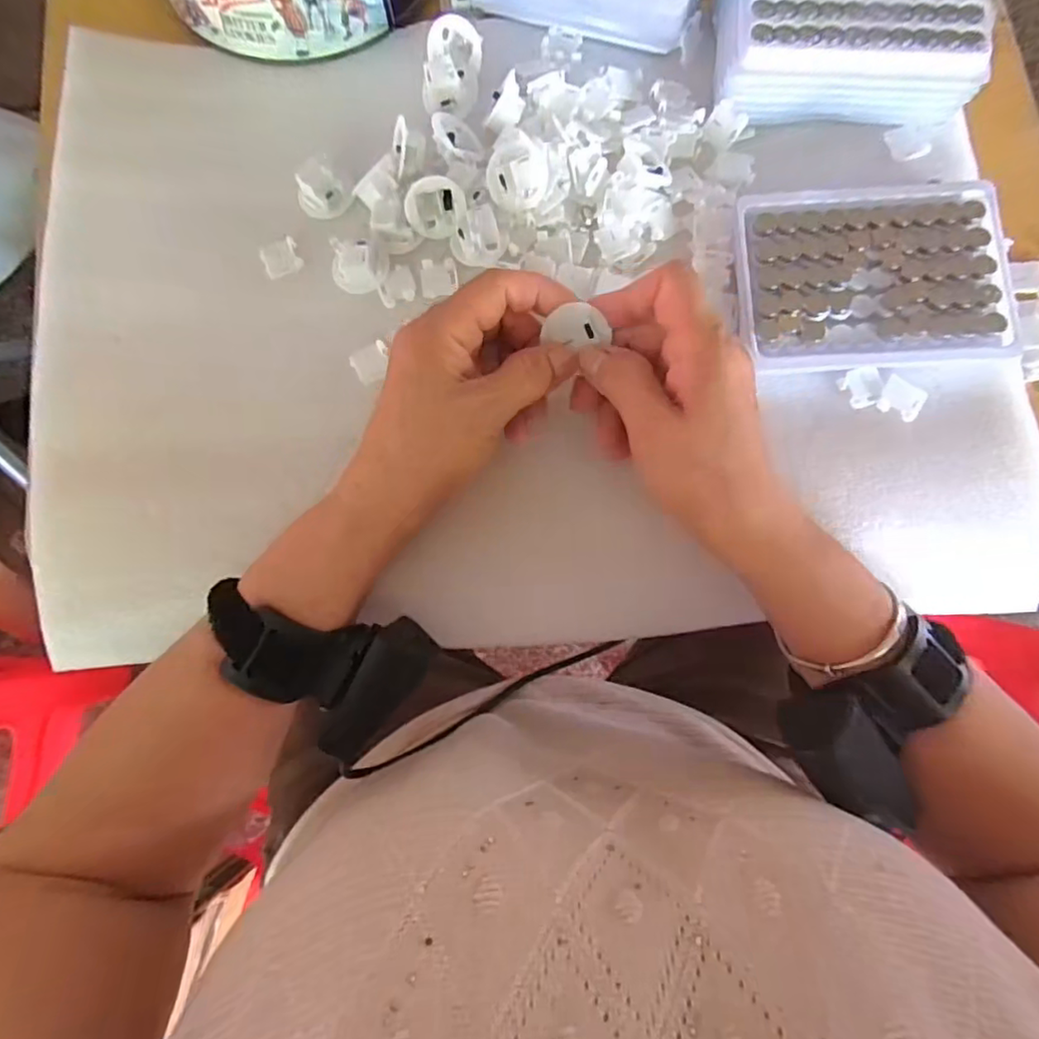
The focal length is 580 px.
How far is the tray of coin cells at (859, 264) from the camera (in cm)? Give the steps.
Edges: (736, 286), (1007, 266)
True size ≈ 13.9 cm
Size in pixels = √((1007 - 736)² + (286 - 266)²) = 272 px
Distance from the camera = focal length × true size / size in pixels = 580 × 13.9 / 272 = 29.6 cm
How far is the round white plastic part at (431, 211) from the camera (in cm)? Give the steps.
Edges: (435, 175), (435, 240)
True size ≈ 3.6 cm
Size in pixels = 240 - 175 = 65 px
Distance from the camera = focal length × true size / size in pixels = 580 × 3.6 / 65 = 32.1 cm
